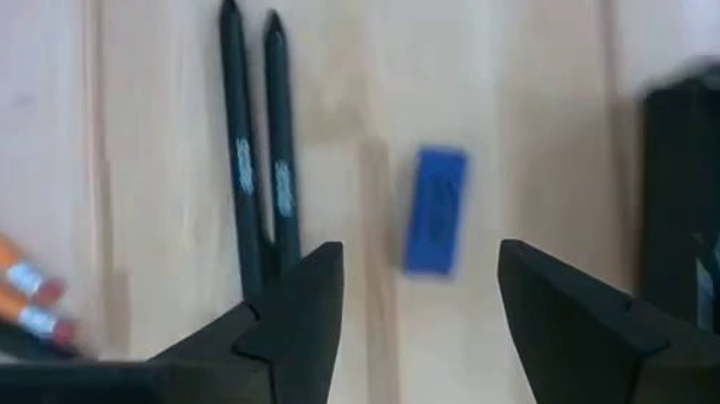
How far back from the lens is the spot at x=99, y=217?
=> Roughly 0.199 m from the viewpoint.
Work out how far the spot at x=19, y=217 is from the camera's viewpoint.
=> I'd say 0.202 m.
how about the spot at x=35, y=99, is it farther than 0.4 m from the camera
=> No
how far away is the spot at x=70, y=10 from the camera in this shot
=> Somewhere near 0.203 m.
How far does the spot at x=257, y=181 lie from the point of view of this shot?
=> 0.188 m or so.
